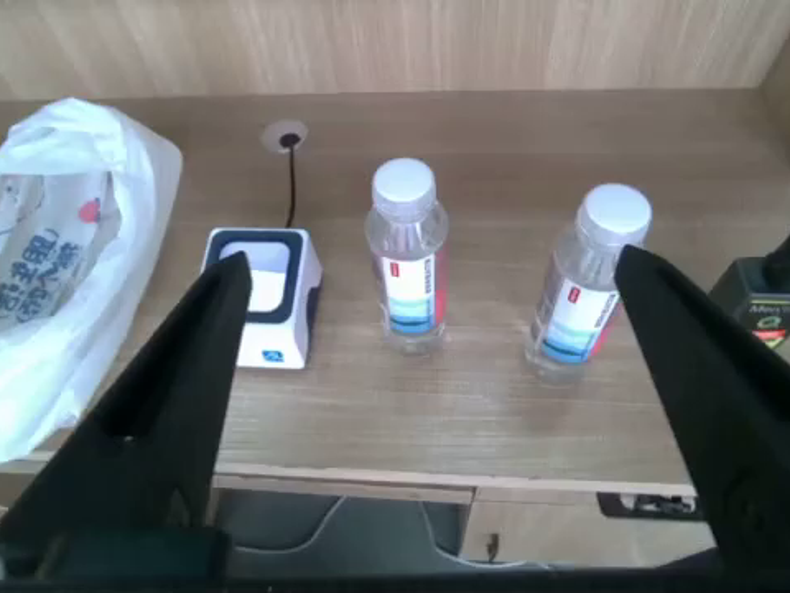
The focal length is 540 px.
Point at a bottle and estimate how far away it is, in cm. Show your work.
Position in the image: (407, 224)
Opposite edges: (374, 256), (443, 256)
Apparent span = 443 − 374 = 69 px
Real span ≈ 5.0 cm
Depth = focal length × real span ÷ apparent span = 540 × 5.0 ÷ 69 = 39.1 cm
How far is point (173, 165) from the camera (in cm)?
59.2
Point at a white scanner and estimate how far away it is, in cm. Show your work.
Position in the image: (278, 247)
Opposite edges: (259, 365), (263, 229)
Apparent span = √((263 − 259)² + (365 − 229)²) = 136 px
Real span ≈ 12.6 cm
Depth = focal length × real span ÷ apparent span = 540 × 12.6 ÷ 136 = 50.0 cm
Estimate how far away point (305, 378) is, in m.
0.490
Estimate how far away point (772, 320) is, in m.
0.406
